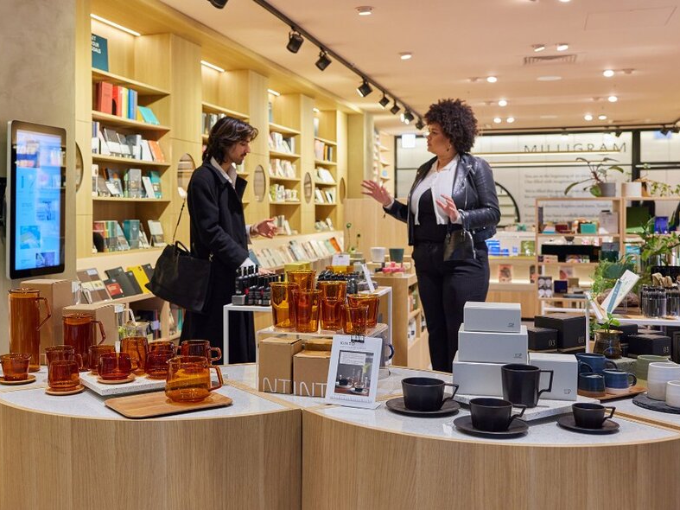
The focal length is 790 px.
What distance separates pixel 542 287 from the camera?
8.59 meters

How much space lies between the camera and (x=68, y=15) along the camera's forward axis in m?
4.26

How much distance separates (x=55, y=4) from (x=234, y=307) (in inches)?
74.3

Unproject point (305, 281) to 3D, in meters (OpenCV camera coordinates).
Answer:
(-0.12, 0.09, 2.81)

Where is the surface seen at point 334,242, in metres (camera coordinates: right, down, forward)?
(-0.07, -0.18, 11.45)

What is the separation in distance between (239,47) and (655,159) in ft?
37.6

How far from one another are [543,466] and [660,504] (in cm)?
32

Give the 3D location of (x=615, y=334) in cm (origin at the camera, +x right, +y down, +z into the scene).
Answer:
(92, 27, 261)

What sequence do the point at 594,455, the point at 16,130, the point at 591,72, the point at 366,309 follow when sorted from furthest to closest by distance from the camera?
1. the point at 591,72
2. the point at 16,130
3. the point at 366,309
4. the point at 594,455

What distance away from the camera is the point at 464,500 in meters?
1.84

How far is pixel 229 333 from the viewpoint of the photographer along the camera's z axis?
3887 mm

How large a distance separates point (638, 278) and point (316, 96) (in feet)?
24.8

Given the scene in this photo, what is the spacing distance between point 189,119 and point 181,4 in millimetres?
1128

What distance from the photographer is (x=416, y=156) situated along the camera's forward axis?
698 inches

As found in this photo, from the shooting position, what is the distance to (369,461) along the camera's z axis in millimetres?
1941

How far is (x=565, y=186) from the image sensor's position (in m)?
17.2

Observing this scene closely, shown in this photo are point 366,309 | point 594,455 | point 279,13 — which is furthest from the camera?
point 279,13

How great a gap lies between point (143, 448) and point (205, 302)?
6.11ft

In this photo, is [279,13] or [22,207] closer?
[22,207]

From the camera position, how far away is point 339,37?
303 inches

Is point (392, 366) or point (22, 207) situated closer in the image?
point (392, 366)

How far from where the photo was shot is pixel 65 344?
2590 mm

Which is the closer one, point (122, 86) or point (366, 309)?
point (366, 309)
